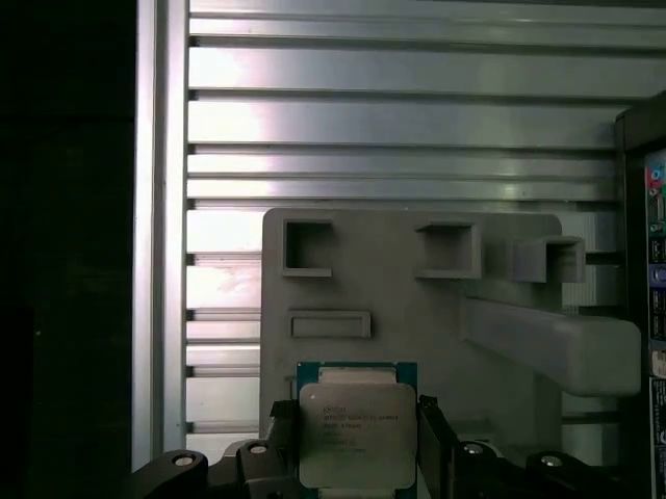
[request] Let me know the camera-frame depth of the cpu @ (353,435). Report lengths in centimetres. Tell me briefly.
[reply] Measured from the camera, the cpu @ (353,435) is 14.8 cm away.
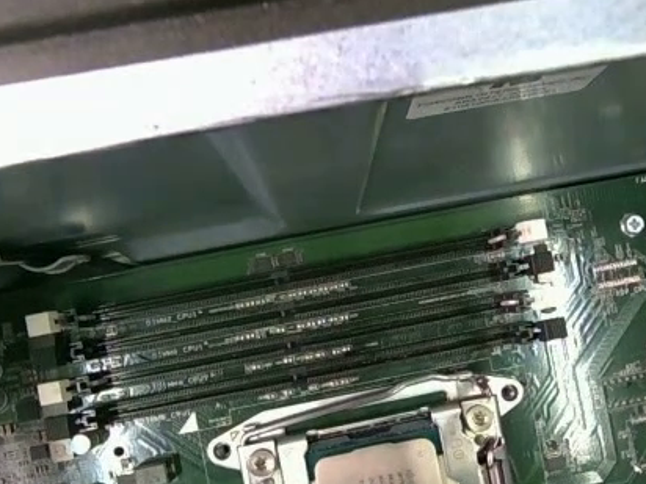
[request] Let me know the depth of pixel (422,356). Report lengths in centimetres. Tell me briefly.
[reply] Measured from the camera, pixel (422,356) is 19.6 cm away.
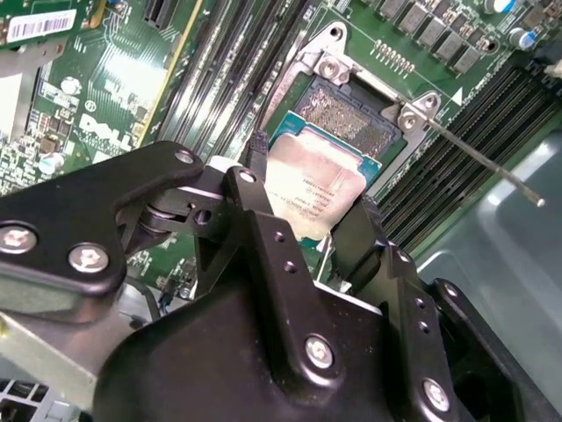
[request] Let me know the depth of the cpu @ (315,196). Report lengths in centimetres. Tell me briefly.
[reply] Measured from the camera, the cpu @ (315,196) is 14.6 cm away.
